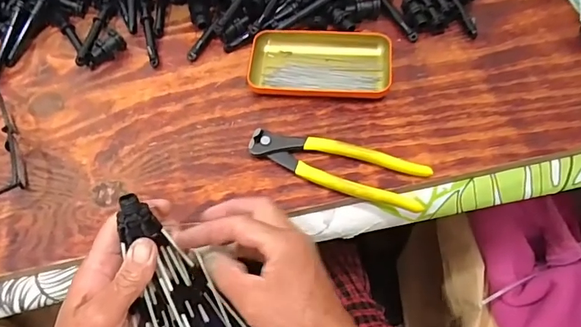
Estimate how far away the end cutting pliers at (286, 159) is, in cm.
41.2
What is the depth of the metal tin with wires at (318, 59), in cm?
46.4
